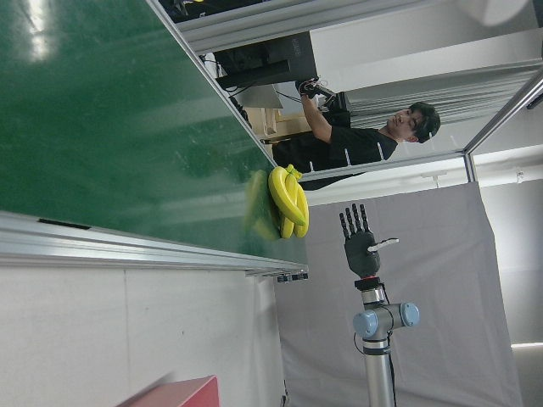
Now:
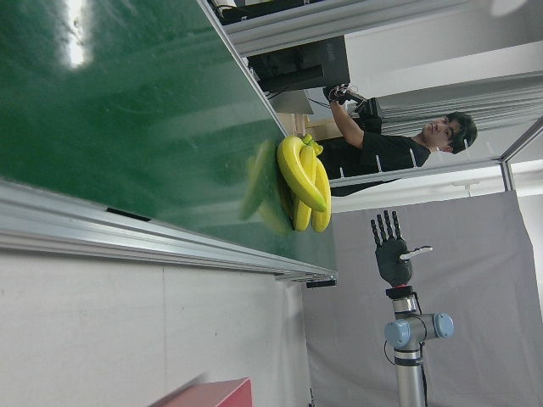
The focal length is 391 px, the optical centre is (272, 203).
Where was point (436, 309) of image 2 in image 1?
[403, 299]
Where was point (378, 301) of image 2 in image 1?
[349, 292]
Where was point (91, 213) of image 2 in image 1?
[21, 225]
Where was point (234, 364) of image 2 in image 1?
[203, 361]
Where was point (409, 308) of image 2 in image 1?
[377, 298]
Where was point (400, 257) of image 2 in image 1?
[368, 249]
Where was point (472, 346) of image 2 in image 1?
[438, 333]
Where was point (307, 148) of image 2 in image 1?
moved
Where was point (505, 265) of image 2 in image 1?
[468, 254]
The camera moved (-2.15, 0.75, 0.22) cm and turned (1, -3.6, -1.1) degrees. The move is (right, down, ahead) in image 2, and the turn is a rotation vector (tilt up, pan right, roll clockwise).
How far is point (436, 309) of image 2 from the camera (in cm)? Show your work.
In image 1: (403, 299)
Lens distortion: small
Corrected for the turn = (403, 299) rotated by (-1, 3.6, 1.1) degrees = (430, 311)
Parallax in x = 430 - 436 = -6 px, too small to triangulate
Estimated depth ≈ 160.6 cm
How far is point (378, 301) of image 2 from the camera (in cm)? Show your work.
In image 1: (349, 292)
Lens distortion: small
Corrected for the turn = (349, 292) rotated by (-1, 3.6, 1.1) degrees = (373, 302)
Parallax in x = 373 - 378 = -5 px, too small to triangulate
Estimated depth ≈ 167.7 cm
